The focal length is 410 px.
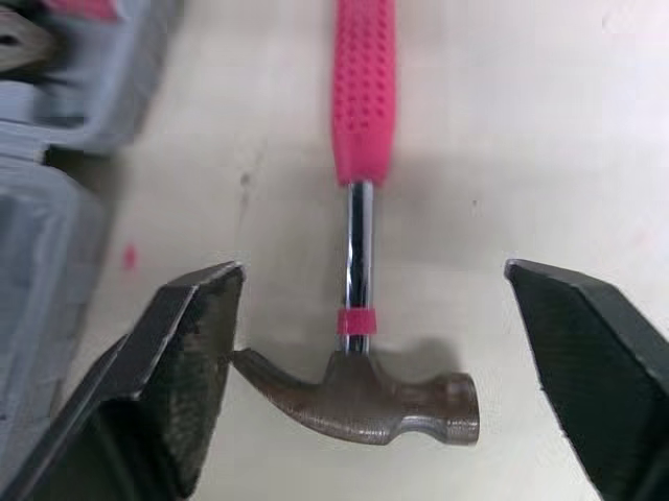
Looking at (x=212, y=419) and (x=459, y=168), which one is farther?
(x=459, y=168)

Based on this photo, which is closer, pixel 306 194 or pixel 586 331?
pixel 586 331

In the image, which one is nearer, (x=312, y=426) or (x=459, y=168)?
(x=312, y=426)

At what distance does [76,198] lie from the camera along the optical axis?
12.4 centimetres

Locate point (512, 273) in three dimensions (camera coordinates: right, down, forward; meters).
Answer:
(0.044, 0.005, 0.100)

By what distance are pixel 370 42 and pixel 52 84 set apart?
11.2cm

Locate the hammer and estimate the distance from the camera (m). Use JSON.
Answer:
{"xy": [360, 224], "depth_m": 0.133}

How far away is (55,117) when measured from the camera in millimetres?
139

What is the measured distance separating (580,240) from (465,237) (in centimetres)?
3.8

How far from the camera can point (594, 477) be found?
69 mm

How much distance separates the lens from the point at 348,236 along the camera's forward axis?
13.4 centimetres

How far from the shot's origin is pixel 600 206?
0.138 metres

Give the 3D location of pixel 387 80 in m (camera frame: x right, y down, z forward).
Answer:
(0.017, -0.056, 0.133)

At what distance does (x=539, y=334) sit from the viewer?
86mm

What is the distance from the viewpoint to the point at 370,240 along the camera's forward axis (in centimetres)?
13.3

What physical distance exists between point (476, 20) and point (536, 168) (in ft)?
0.200

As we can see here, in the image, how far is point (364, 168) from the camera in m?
0.134

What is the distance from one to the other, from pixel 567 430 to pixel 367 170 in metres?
0.090
